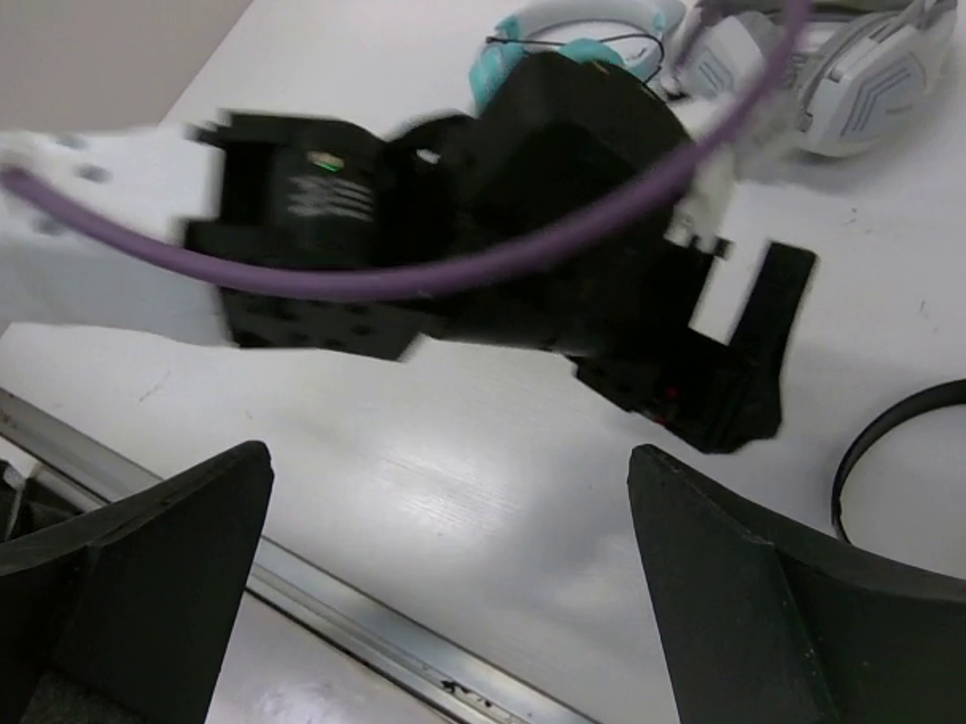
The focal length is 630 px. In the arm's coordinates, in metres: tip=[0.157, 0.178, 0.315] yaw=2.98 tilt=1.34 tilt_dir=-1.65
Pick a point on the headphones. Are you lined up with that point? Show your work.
Headphones: at (855, 91)
Going straight down, the gripper lands at: (611, 601)
Gap right in the image: about 0.203 m
Gap up in the image: about 0.311 m
Image right, in the arm's axes = (cos(yaw), sin(yaw)) = (cos(2.98), sin(2.98)) = (-0.987, 0.161)
Image up, in the arm's axes = (-sin(yaw), cos(yaw)) = (-0.161, -0.987)
Move = gap right * image right + gap up * image up = 0.203 * (-0.987, 0.161) + 0.311 * (-0.161, -0.987) = (-0.250, -0.274) m
Goal = tip + move = (0.157, 0.178) + (-0.250, -0.274) = (-0.093, -0.096) m
Distance to move = sqrt((-0.250)^2 + (-0.274)^2) = 0.371 m
Lined up (within 0.02 m)? 0.371 >= 0.02, so no
